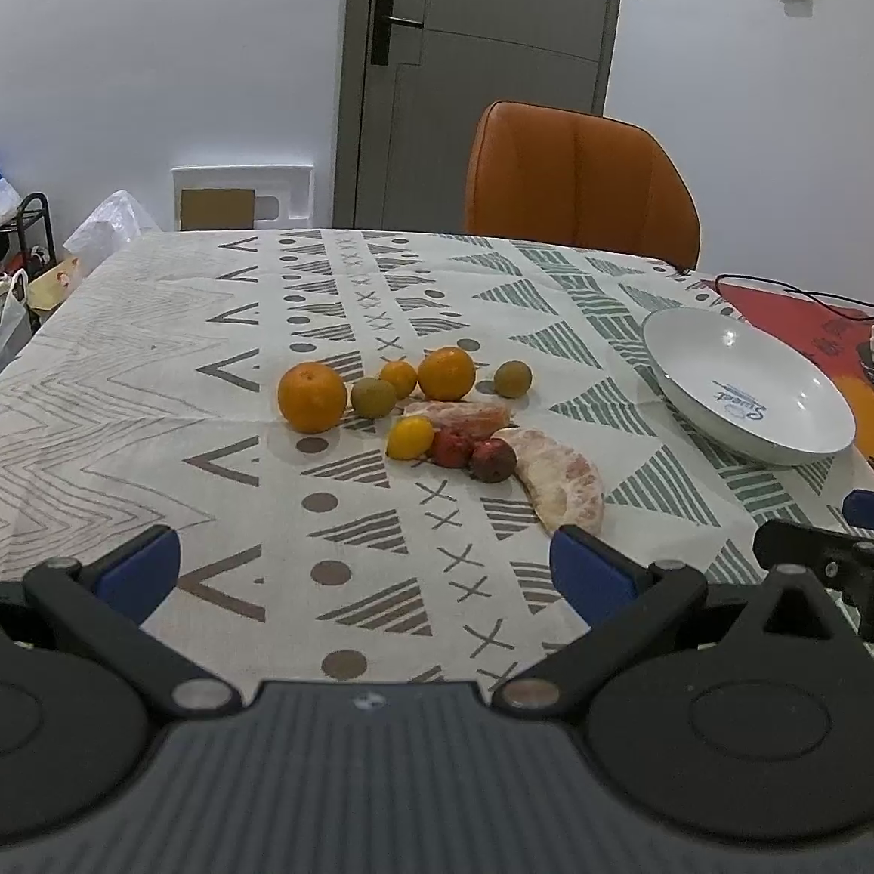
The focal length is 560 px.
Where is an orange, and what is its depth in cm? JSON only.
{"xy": [312, 394], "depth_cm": 31.7}
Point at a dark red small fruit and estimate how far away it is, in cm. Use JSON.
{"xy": [492, 463], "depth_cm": 29.9}
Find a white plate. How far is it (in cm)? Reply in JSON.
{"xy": [736, 381], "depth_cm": 41.5}
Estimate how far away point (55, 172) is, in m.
1.56
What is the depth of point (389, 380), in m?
0.36
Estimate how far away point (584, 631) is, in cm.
22.6
